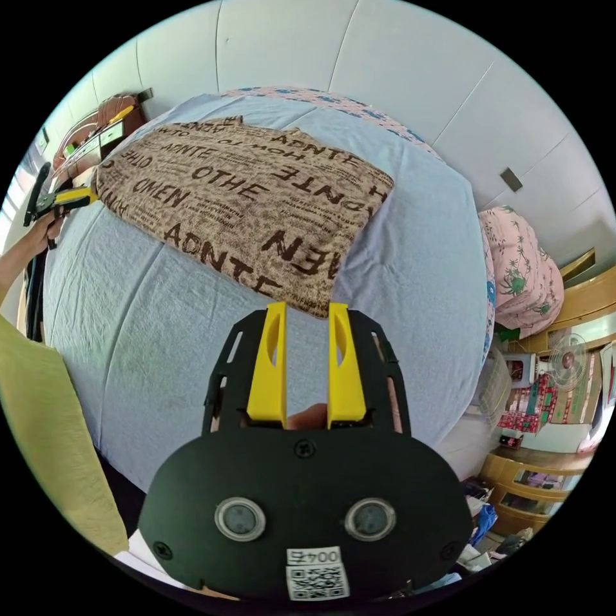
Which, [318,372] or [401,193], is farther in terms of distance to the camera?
[401,193]

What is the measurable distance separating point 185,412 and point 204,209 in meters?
0.26

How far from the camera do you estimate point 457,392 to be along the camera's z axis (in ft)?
0.74

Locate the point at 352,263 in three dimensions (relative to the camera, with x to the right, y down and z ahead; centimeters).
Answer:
(6.1, -6.1, 23.8)

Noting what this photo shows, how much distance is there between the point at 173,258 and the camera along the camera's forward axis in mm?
206

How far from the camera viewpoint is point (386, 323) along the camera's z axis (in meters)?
0.23

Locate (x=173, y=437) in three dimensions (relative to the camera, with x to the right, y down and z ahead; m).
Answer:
(-0.176, 0.167, 0.157)

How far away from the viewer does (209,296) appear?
20.3 centimetres

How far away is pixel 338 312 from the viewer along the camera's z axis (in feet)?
0.34

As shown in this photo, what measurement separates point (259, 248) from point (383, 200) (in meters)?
0.21

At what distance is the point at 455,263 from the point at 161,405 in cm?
54.0

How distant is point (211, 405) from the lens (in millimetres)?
60

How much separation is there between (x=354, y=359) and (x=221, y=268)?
0.18m

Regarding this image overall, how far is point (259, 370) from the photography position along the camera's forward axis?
2.90 inches

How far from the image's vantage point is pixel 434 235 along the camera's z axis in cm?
28.4

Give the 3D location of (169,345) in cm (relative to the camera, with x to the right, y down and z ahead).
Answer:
(-17.3, 4.6, 18.3)

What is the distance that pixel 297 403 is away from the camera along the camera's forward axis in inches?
7.44

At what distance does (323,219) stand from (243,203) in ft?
0.34

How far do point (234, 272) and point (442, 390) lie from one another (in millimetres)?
342

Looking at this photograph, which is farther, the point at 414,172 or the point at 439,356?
the point at 414,172
